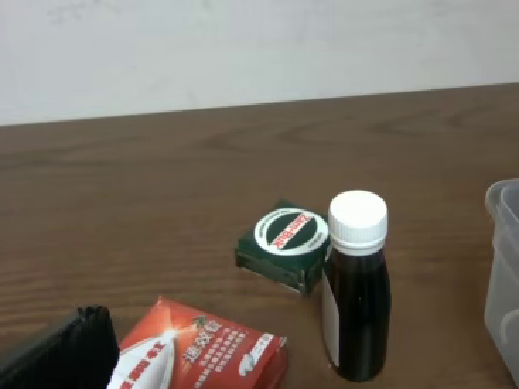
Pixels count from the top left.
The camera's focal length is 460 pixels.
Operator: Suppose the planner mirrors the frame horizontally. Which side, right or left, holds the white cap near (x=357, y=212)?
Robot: left
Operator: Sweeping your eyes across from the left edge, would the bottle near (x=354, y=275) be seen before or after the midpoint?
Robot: after
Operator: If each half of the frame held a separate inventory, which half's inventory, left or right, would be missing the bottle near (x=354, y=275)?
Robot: left
